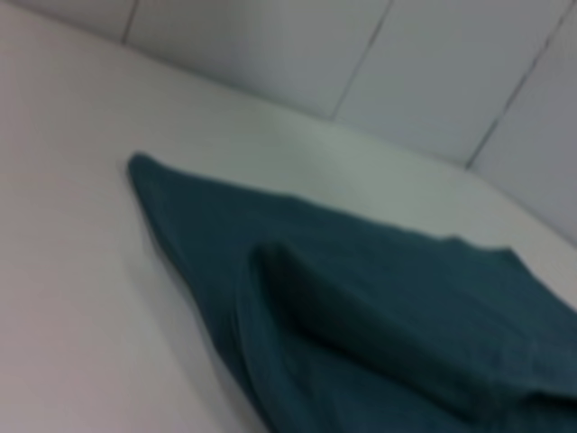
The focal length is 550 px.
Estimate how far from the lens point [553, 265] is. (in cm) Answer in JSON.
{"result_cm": 82.5}
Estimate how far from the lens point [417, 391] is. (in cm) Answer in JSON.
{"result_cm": 36.5}
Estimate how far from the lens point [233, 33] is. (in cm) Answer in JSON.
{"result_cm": 89.0}
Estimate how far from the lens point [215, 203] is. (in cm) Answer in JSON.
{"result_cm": 49.2}
